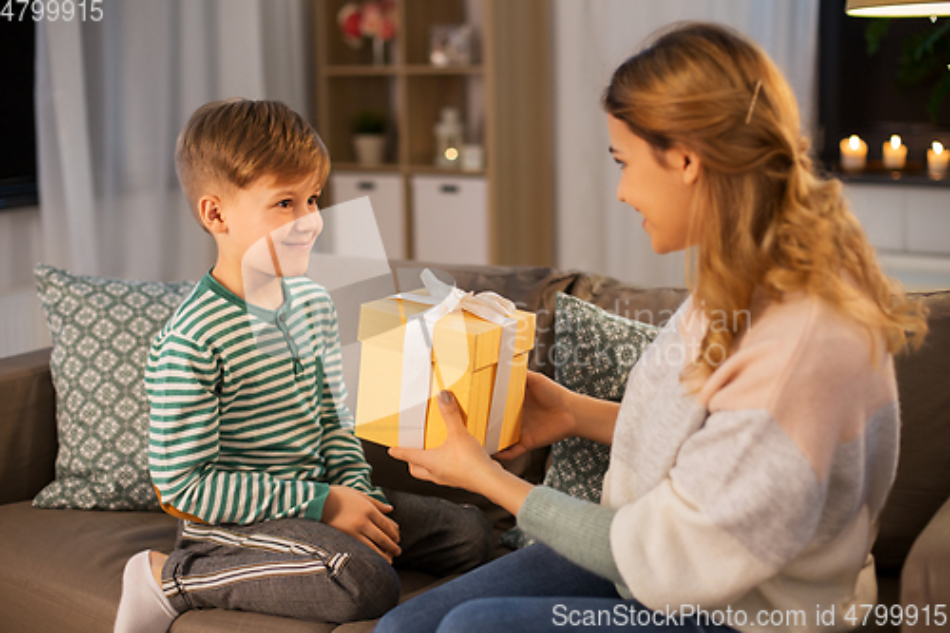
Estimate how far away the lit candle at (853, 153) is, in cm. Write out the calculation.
Edge pixels: (853, 134), (853, 171)
Physical span ≈ 12.9 cm
Span in pixels = 171 − 134 = 37 px
Focal length ≈ 890 px
Distance = focal length × physical span / span in pixels = 890 × 12.9 / 37 = 310.3 cm
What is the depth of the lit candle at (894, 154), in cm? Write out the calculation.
Edge pixels: (895, 134), (894, 169)
Physical span ≈ 12.2 cm
Span in pixels = √((895 − 894)² + (169 − 134)²) = 35 px
Distance = focal length × physical span / span in pixels = 890 × 12.2 / 35 = 310.2 cm
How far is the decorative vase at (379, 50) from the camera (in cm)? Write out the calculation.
Edge pixels: (378, 36), (378, 65)
Physical span ≈ 12.5 cm
Span in pixels = 65 − 36 = 29 px
Distance = focal length × physical span / span in pixels = 890 × 12.5 / 29 = 383.6 cm
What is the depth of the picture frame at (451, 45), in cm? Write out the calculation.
Edge pixels: (429, 45), (472, 45)
Physical span ≈ 17.7 cm
Span in pixels = 472 − 429 = 43 px
Distance = focal length × physical span / span in pixels = 890 × 17.7 / 43 = 366.3 cm
